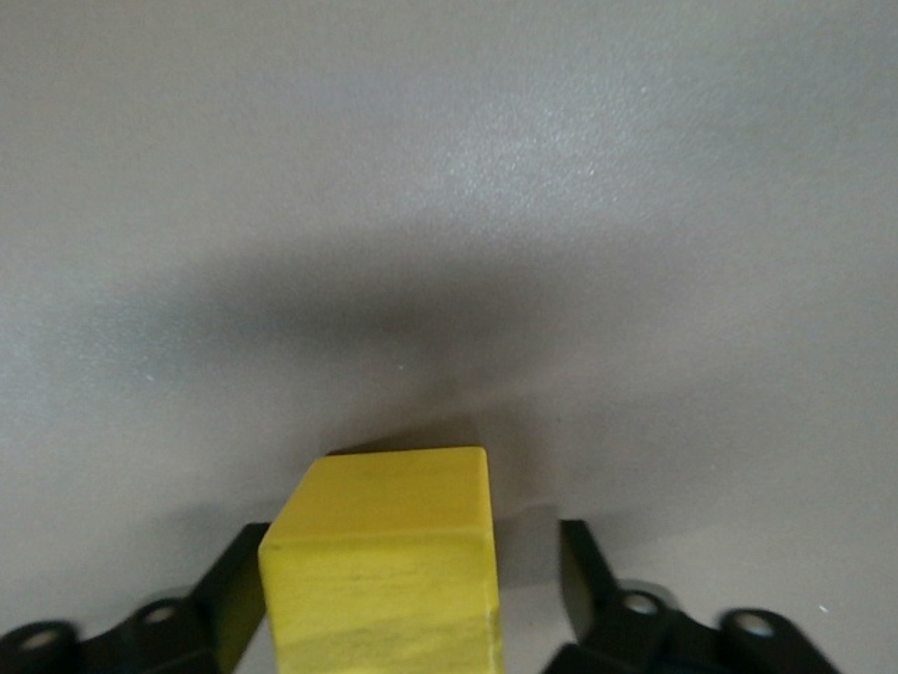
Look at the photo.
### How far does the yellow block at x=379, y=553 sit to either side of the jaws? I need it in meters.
0.005 to the left

